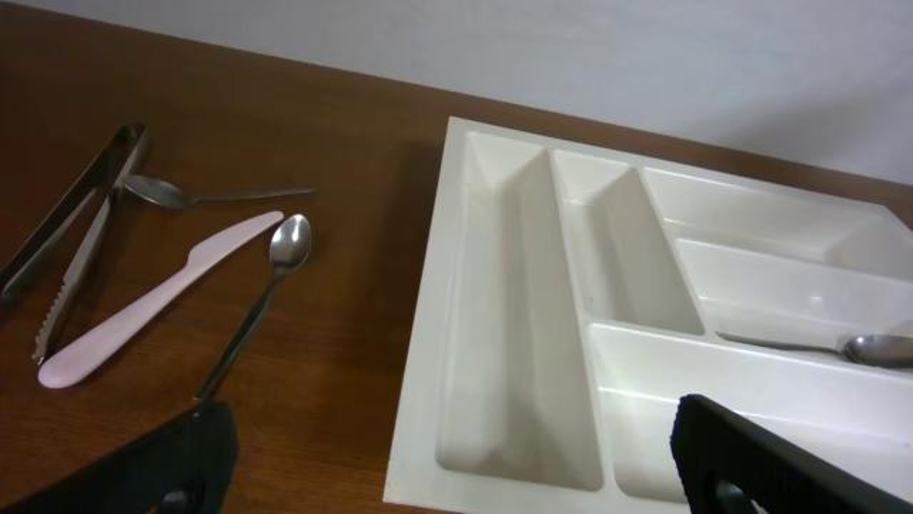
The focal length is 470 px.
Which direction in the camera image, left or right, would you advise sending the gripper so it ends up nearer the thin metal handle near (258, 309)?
Left.
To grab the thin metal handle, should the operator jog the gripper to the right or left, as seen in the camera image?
Left.
